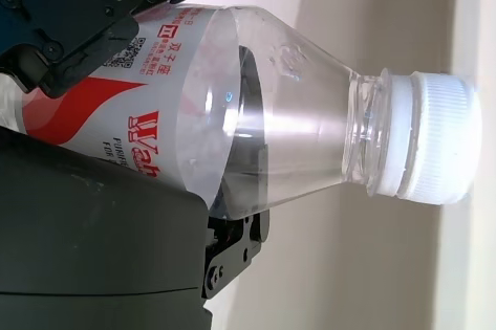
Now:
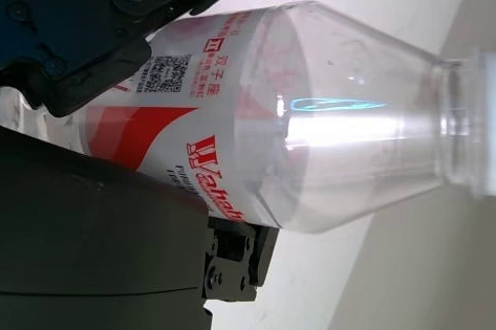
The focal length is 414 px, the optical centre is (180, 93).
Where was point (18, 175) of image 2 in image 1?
on the gripper
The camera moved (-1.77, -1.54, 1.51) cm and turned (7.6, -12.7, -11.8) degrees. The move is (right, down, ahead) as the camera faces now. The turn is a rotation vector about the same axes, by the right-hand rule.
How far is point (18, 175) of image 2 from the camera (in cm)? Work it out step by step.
In image 1: it moves with the camera, so can't triangulate
Depth ≈ 5.8 cm
